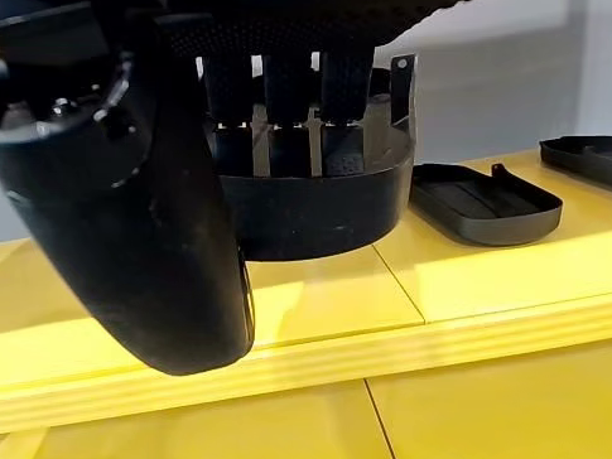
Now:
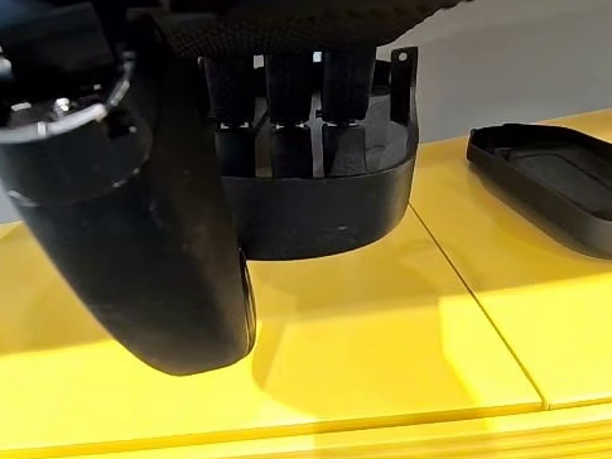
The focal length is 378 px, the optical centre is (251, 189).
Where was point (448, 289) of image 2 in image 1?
[376, 271]
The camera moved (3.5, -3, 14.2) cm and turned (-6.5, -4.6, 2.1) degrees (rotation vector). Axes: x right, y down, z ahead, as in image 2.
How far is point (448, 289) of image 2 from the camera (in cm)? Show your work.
Same point in image 1: (376, 271)
Lens distortion: small
Corrected for the turn = (376, 271) rotated by (6.5, 4.6, -2.1) degrees = (410, 224)
Parallax in y = 224 - 289 = -65 px
Pixels from centre = 224 - 189 = 35 px
Depth = (focal length · move down - pixels from centre · move ahead) / parallax = (378 · (-3) - 35 · 14.2) / (-65) = (-1134 - 497) / (-65) = -1631 / (-65) = 25.1 cm
